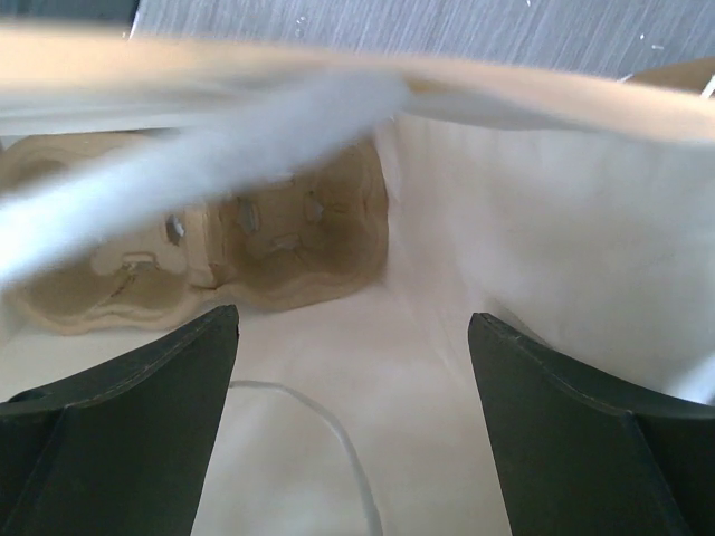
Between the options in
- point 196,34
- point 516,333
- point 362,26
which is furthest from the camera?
point 362,26

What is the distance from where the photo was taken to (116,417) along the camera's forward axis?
0.076 m

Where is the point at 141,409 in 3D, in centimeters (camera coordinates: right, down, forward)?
(-4.2, 2.8, 8.4)

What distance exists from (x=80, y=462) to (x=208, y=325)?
0.058 metres

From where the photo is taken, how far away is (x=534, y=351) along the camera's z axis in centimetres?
10.2

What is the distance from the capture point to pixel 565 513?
0.266 feet

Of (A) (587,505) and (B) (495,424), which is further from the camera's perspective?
(B) (495,424)

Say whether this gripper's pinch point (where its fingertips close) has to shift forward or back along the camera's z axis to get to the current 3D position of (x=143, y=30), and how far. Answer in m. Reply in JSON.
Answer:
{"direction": "forward", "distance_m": 0.092}

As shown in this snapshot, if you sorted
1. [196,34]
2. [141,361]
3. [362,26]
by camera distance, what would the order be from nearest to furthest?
[141,361] < [196,34] < [362,26]

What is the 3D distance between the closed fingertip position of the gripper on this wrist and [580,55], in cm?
28.9

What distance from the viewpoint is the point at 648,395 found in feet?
0.247

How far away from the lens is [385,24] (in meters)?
0.273

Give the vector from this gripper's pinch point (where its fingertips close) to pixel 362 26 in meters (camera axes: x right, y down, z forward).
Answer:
(0.005, -0.168, 0.121)

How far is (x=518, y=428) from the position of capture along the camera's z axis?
0.101m

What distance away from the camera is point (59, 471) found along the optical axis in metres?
0.062

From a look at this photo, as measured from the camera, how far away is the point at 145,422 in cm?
8.6

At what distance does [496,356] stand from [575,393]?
0.041m

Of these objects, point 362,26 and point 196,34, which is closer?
point 196,34

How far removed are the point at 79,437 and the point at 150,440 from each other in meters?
0.024

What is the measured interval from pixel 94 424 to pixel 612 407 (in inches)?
3.24

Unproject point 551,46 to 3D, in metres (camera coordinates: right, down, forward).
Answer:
(0.136, -0.156, 0.306)

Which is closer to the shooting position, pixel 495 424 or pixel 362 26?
pixel 495 424

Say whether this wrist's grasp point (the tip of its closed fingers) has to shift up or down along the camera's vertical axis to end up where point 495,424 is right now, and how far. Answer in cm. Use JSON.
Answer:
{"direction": "down", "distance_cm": 2.5}

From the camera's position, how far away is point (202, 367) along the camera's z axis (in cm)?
11.6

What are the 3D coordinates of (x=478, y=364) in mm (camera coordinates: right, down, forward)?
(37, 30, 135)
